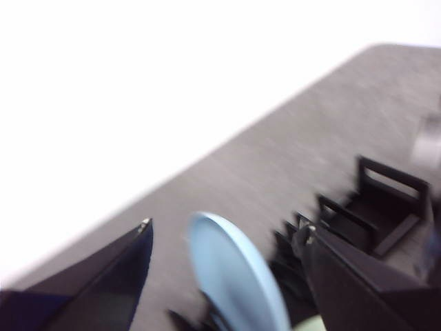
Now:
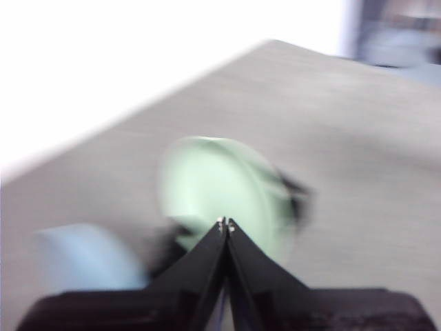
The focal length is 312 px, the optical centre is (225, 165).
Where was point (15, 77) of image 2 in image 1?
[134, 106]
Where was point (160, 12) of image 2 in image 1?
[246, 36]
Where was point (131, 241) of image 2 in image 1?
hidden
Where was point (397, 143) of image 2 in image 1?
out of view
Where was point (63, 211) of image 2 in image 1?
[174, 216]
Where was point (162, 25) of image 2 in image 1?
[248, 47]
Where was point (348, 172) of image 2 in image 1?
out of view
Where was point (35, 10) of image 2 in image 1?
[147, 49]
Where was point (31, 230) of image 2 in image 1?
hidden
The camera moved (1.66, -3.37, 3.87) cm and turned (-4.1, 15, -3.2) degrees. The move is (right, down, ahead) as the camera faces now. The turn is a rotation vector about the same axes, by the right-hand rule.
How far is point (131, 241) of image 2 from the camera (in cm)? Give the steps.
Match in image 1: hidden, so can't triangulate
Depth by eye: about 53.3 cm
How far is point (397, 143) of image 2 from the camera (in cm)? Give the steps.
Match in image 1: out of view, so can't triangulate
Depth by eye: about 64.9 cm
